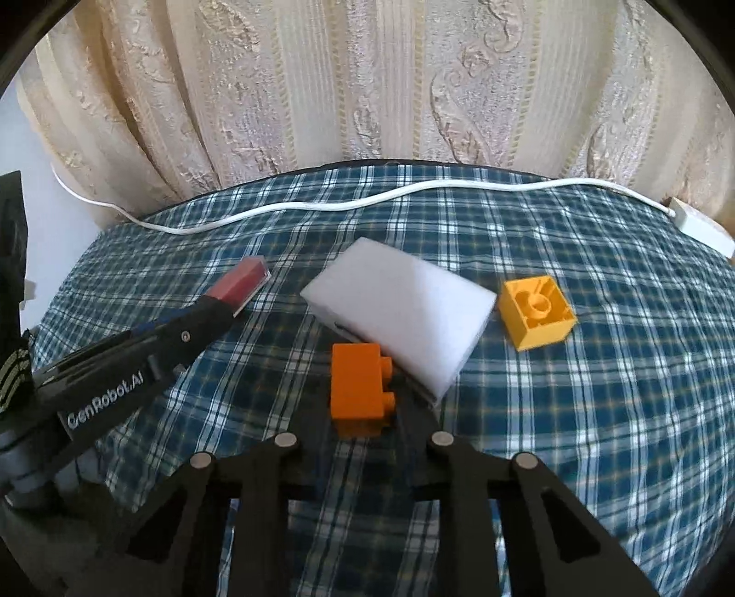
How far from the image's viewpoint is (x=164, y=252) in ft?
0.857

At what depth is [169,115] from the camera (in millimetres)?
213

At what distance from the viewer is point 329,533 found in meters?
0.091

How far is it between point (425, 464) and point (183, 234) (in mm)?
332

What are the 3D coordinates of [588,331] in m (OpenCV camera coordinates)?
(0.132, 0.011, 0.126)

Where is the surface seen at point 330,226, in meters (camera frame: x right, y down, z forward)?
(-0.026, -0.069, 0.217)

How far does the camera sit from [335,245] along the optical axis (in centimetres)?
20.4

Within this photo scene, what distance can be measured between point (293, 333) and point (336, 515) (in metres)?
0.101

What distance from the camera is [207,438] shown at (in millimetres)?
124

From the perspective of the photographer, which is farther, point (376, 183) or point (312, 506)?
point (376, 183)

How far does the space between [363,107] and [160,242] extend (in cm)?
28.2

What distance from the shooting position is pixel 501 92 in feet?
0.575

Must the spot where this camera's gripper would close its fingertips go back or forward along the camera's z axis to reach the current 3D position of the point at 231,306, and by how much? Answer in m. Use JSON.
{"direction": "forward", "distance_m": 0.022}

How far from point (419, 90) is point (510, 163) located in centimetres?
12.1

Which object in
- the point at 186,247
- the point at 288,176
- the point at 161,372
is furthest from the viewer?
the point at 288,176

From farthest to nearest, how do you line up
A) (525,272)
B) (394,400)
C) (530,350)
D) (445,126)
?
(445,126)
(525,272)
(530,350)
(394,400)

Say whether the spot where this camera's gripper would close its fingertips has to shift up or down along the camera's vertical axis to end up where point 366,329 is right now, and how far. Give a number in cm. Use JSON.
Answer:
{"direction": "up", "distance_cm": 3.0}

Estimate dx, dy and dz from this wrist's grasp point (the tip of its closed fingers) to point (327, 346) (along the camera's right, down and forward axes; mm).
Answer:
(-20, -19, 21)

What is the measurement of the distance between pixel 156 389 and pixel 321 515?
3.28 inches

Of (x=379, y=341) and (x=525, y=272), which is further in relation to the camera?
(x=525, y=272)

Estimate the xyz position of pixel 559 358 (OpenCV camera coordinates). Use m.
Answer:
(0.104, 0.024, 0.122)

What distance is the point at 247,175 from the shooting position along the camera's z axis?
0.309m

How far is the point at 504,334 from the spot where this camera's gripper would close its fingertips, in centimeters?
7.9

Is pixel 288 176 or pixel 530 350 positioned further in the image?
pixel 288 176

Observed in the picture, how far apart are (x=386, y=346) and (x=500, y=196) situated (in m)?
0.200

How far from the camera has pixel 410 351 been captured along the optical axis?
106mm

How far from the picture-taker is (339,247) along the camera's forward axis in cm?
20.1
